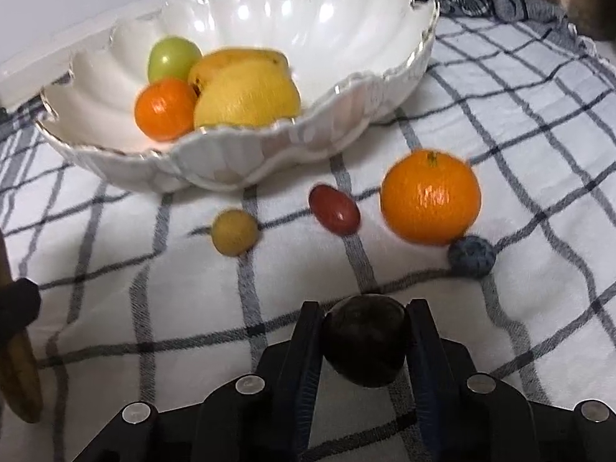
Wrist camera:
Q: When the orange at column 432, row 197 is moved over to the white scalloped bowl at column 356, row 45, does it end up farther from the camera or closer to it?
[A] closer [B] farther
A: [B] farther
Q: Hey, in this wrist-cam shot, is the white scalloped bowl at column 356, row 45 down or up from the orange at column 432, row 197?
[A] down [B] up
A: [B] up
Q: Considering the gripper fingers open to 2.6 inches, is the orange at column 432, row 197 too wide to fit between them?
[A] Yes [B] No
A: [B] No
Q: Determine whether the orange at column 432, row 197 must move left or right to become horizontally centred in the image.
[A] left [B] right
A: [A] left
